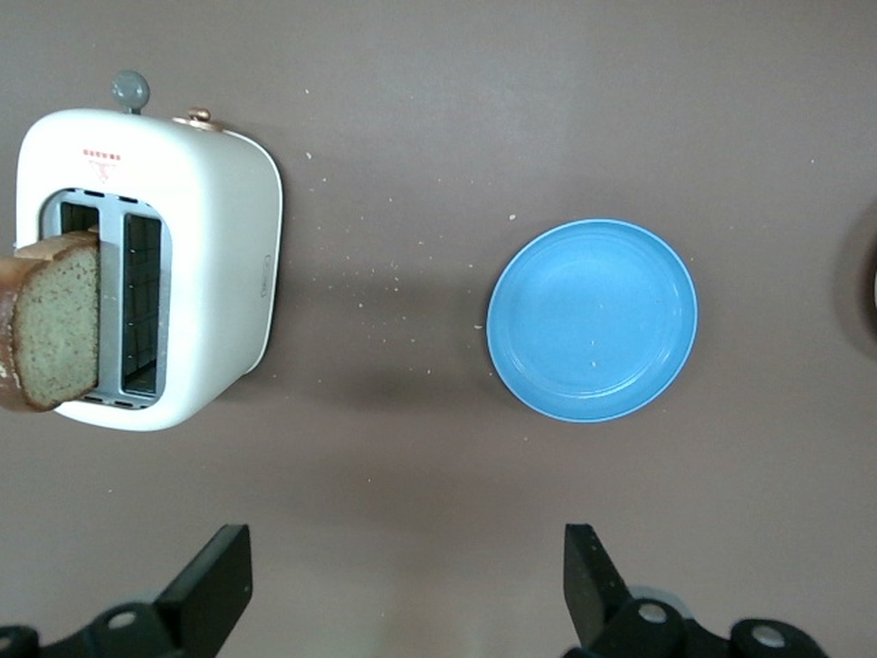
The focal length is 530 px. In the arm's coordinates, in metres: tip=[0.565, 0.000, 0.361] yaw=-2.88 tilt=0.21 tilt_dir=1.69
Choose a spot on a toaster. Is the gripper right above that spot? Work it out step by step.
Toaster: pixel (207, 247)
Spot straight below the gripper: (443, 287)
Gap right in the image ≈ -0.155 m
Gap up in the image ≈ 0.062 m
Image right, in the arm's axes = (cos(yaw), sin(yaw)) = (cos(-2.88), sin(-2.88)) = (-0.966, -0.259)
Image up, in the arm's axes = (-sin(yaw), cos(yaw)) = (0.259, -0.966)
Move = gap right × image right + gap up × image up = -0.155 × (-0.966, -0.259) + 0.062 × (0.259, -0.966) = (0.166, -0.020) m
Goal = tip + move = (0.565, 0.000) + (0.166, -0.020) = (0.731, -0.020) m
Length of the move = √(0.166² + (-0.020)²) = 0.167 m
Lined up (within 0.02 m)? 0.167 ≥ 0.02, so no
